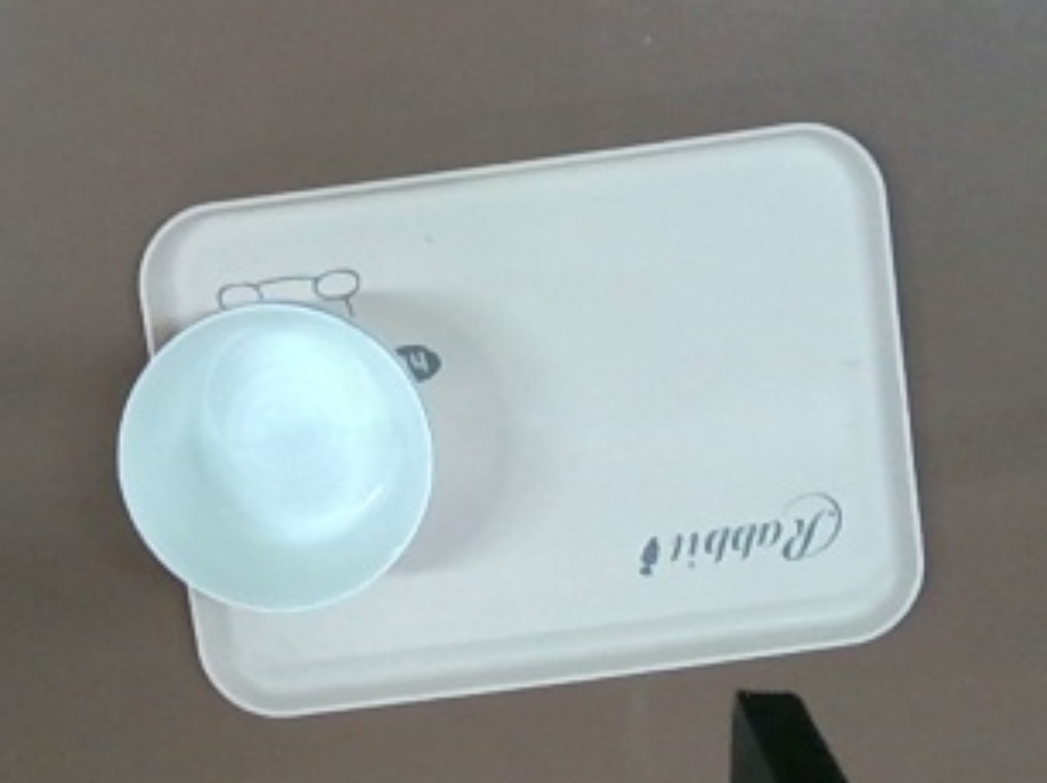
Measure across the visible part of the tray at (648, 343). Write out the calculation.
True size ≈ 21.9 cm
Edge pixels: (502, 168), (571, 680)
Size in the image = sqrt((571 - 502)^2 + (680 - 168)^2) = 517 px
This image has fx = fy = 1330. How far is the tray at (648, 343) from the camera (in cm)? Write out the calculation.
Depth = focal length * true size / size in the image = 1330 * 21.9 / 517 = 56.3 cm
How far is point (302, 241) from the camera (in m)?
0.546
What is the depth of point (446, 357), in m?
0.549
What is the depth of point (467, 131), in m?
0.542
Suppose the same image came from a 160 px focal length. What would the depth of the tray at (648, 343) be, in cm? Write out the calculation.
Depth = focal length * true size / size in the image = 160 * 21.9 / 517 = 6.8 cm
